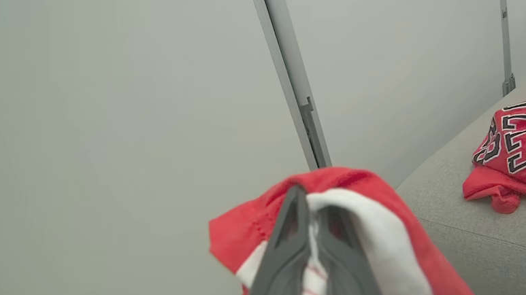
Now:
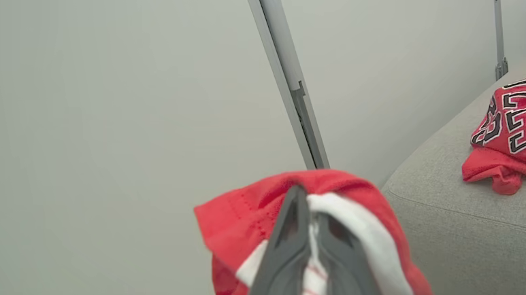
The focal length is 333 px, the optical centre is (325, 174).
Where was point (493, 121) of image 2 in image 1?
[493, 141]
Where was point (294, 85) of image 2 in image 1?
[303, 101]
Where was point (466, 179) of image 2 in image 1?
[466, 197]
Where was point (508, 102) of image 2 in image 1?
[507, 124]
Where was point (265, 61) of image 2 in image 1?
[274, 78]
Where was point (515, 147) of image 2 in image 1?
[513, 167]
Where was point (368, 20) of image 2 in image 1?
[375, 37]
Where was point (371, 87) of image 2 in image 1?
[377, 102]
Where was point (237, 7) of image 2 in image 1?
[250, 26]
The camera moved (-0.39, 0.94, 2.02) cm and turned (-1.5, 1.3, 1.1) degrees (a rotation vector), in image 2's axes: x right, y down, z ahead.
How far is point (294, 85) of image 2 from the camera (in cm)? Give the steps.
In image 1: (303, 101)
Lens distortion: small
With the camera's turn undone = (303, 101) rotated by (1.5, -1.3, -1.1) degrees = (294, 92)
Disparity in y = 92 - 85 = 7 px, too small to triangulate
Estimated depth ~ 73.9 cm
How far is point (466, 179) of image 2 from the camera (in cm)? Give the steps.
In image 1: (466, 197)
Lens distortion: small
With the camera's turn undone = (466, 197) rotated by (1.5, -1.3, -1.1) degrees = (457, 185)
Disparity in x = 457 - 466 = -9 px, too small to triangulate
Estimated depth ~ 47.6 cm
